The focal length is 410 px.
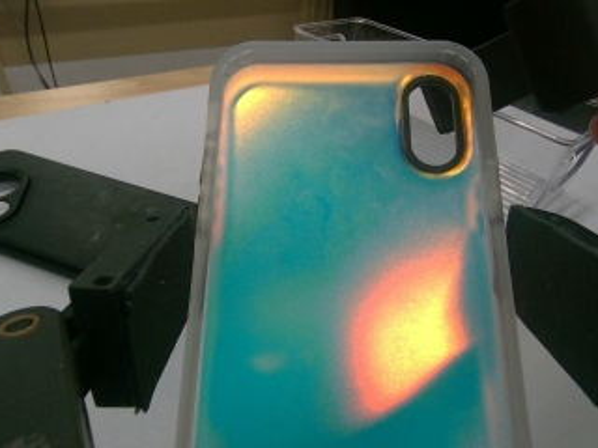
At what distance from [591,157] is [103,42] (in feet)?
4.64

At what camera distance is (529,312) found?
90mm

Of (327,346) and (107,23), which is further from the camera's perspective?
(107,23)

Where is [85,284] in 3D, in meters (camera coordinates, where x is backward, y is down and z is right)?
(-0.067, 0.010, -0.035)

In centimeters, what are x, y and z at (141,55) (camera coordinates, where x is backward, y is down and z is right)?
(-140.3, -58.3, -54.4)

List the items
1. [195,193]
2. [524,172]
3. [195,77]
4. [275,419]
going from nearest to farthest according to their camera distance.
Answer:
[275,419], [195,193], [524,172], [195,77]

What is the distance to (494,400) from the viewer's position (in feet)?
0.26

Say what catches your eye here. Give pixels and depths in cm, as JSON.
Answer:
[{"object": "case", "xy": [341, 260], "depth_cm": 8.6}]

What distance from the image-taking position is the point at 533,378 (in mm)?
197

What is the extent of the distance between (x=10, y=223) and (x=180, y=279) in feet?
0.64

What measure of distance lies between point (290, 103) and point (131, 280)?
0.05 m

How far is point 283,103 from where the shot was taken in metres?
0.09

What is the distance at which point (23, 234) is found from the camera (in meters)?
0.22

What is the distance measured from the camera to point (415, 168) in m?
0.09

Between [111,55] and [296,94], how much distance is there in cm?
151.0

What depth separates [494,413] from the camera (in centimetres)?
7.7

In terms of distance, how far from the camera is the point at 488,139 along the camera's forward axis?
0.282 feet

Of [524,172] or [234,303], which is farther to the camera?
[524,172]
